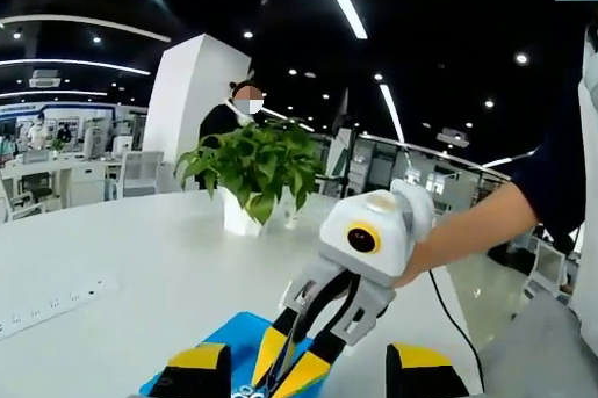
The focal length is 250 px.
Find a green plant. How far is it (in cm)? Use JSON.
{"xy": [253, 160], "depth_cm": 53.3}
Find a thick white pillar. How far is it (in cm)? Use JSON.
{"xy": [197, 70], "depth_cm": 242.7}
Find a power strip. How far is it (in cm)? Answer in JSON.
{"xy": [101, 287], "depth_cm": 29.2}
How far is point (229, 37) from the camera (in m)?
2.57
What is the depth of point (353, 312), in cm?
18.7
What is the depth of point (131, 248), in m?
0.44
